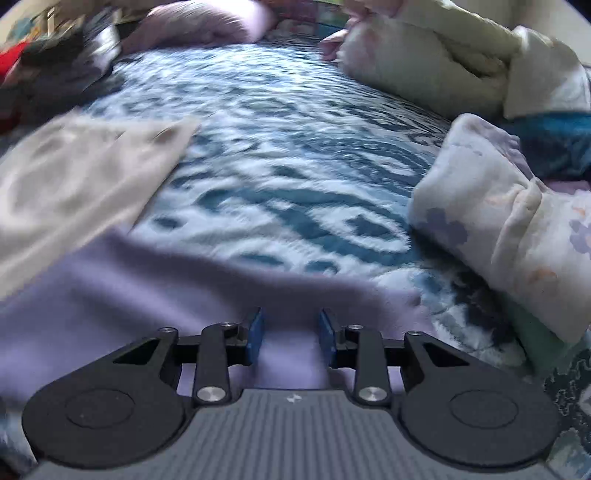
camera-to-point (474, 103) distance - 54.0 centimetres
distance point (392, 64) to point (455, 105) - 20.6 centimetres
depth reading for point (444, 334) - 16.9 centimetres
point (392, 64) depth (from camera) - 59.2 centimetres
